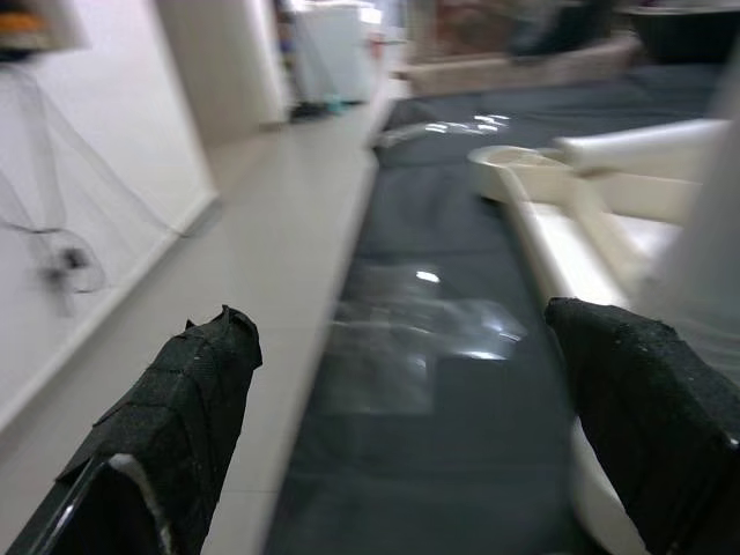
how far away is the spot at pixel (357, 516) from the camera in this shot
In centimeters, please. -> The spot at pixel (357, 516) sits about 18.9 centimeters away.
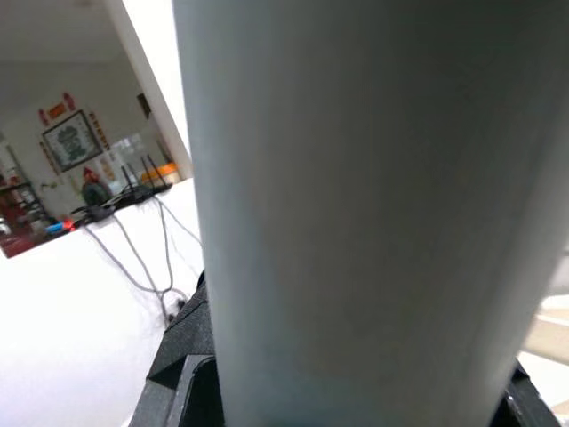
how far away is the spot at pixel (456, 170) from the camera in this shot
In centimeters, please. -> The spot at pixel (456, 170) sits about 4.4 centimeters away.
